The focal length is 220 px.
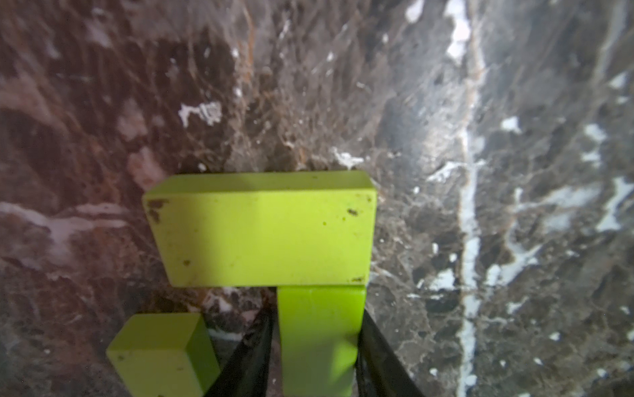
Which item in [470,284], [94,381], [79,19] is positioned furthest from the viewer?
[94,381]

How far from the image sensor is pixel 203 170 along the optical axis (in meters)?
0.069

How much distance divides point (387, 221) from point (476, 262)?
39 mm

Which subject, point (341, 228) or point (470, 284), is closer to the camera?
point (341, 228)

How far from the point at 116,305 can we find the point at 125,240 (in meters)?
0.033

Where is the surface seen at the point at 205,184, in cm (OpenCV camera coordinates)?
(-3.1, -0.4, 6.1)

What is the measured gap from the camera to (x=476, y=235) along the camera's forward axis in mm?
81

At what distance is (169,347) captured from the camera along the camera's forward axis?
0.082 metres

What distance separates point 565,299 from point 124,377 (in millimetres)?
179

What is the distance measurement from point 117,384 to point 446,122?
0.607 feet

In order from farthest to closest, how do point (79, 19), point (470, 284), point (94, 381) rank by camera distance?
point (94, 381) > point (470, 284) > point (79, 19)

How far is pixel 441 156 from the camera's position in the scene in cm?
6.9

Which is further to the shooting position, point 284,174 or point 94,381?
point 94,381

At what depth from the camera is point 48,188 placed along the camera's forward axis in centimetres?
7.0

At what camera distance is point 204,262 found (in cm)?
6.4

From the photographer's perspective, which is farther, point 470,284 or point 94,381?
point 94,381

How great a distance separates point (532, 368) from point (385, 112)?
5.49 inches

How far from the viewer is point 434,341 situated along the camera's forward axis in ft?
0.340

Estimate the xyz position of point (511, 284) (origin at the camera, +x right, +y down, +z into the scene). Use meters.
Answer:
(0.076, 0.031, 0.090)

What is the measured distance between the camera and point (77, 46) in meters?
0.055

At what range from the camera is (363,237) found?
0.062 metres

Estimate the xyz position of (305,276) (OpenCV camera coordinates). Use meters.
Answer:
(-0.004, 0.022, 0.067)

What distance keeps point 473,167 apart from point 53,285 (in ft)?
0.524
